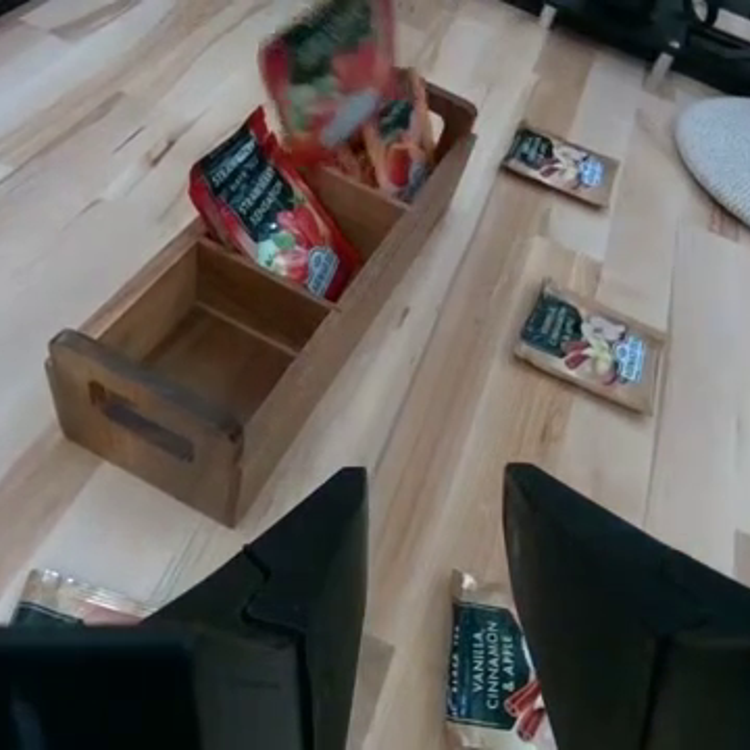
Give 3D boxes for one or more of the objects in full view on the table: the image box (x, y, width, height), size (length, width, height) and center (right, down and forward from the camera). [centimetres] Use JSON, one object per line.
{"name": "wooden box", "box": [46, 85, 429, 440], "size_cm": [24.6, 8.1, 6.2], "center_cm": [-2.8, -5.4, 31.0]}

